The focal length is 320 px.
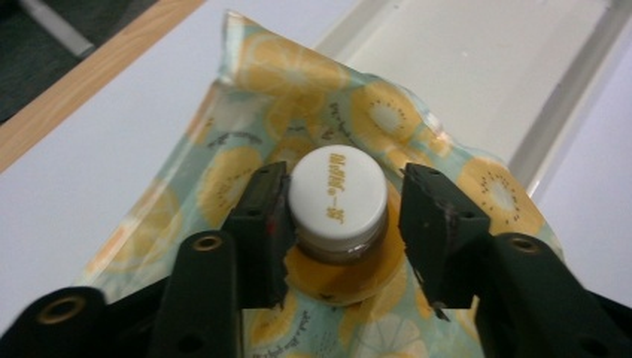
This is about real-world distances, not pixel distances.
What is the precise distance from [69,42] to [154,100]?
3.943ft

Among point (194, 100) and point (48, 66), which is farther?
point (48, 66)

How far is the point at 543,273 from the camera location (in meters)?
0.060

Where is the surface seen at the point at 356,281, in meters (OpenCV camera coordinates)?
(0.017, 0.043, 0.137)

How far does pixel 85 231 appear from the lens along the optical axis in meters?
0.267

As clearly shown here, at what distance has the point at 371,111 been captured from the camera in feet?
0.541

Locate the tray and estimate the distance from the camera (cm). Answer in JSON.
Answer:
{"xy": [483, 60], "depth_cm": 30.9}

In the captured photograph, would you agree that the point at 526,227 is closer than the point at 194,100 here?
Yes

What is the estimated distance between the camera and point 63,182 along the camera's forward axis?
0.932 feet

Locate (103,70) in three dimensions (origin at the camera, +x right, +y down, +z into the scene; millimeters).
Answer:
(-236, -120, 356)

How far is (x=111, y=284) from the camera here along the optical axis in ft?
0.468

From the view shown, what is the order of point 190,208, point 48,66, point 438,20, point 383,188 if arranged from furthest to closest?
point 48,66 > point 438,20 > point 190,208 > point 383,188

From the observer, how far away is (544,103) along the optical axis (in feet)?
0.947

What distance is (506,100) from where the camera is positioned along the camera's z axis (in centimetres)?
29.2

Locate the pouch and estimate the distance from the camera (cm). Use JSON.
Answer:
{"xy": [373, 112], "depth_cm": 16.6}

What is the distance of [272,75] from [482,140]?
21.2 cm

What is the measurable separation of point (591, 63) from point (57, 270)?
499 mm

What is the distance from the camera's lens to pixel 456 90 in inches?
11.74

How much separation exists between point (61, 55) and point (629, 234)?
5.156ft
